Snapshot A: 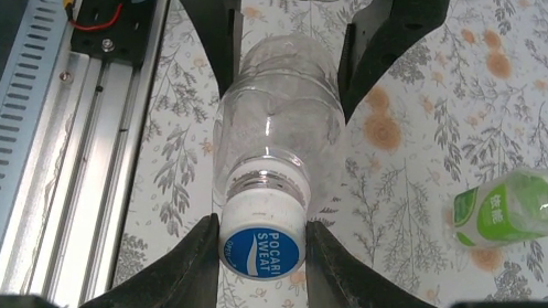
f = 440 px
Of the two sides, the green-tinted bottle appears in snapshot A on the right.
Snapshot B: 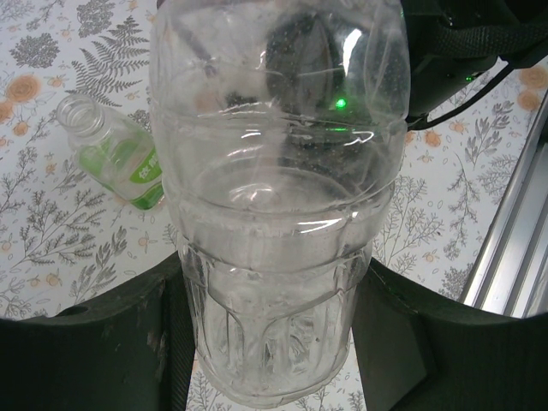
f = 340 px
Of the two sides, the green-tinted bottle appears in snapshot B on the left.
